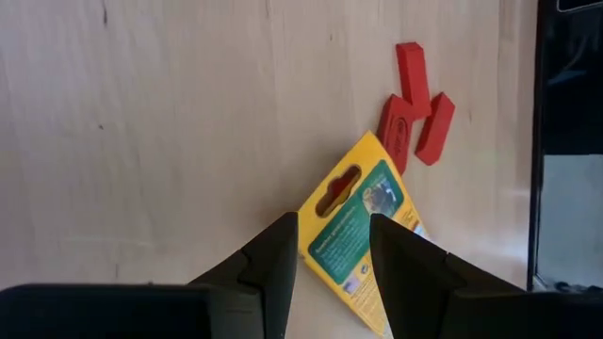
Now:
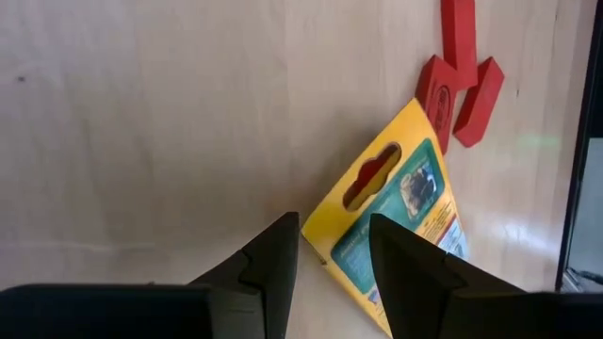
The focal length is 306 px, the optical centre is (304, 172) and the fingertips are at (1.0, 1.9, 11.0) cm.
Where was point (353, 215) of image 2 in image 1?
[325, 220]
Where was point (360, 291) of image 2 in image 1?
[335, 282]
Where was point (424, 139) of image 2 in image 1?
[380, 161]
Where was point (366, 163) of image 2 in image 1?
[332, 180]
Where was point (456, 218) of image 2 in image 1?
[419, 224]
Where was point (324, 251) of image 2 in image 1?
[303, 248]
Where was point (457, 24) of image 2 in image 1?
[410, 69]
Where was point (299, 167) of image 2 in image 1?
[287, 179]
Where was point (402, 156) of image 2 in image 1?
[362, 175]
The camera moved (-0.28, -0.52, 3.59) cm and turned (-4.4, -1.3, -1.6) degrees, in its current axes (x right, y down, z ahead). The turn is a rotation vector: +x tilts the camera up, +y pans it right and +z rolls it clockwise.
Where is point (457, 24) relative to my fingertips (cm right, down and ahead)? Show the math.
In image 1: (410, 69)
Lens distortion: small
With the camera's turn undone = (410, 69) rotated by (4.4, 1.3, 1.6) degrees = (424, 44)
Shift in x = 424 − 457 = -33 px
Pixels from centre = 424 − 304 = 120 px
Depth = (focal length × move right − pixels from centre × move ahead) ÷ shift = (306 × (-0.28) − 120 × 3.59) ÷ (-33) = (-85.68 − 430.8) ÷ (-33) = -516.48 ÷ (-33) = 15.7 cm
Right of the camera ≈ 8.0 cm
Down from the camera ≈ -7.7 cm
From the fingertips = (right, down, depth) − fingertips = (8.0, -7.7, 15.7) − (1.0, 1.9, 11.0) = (7.0, -9.6, 4.7) cm
Between the fingers? no
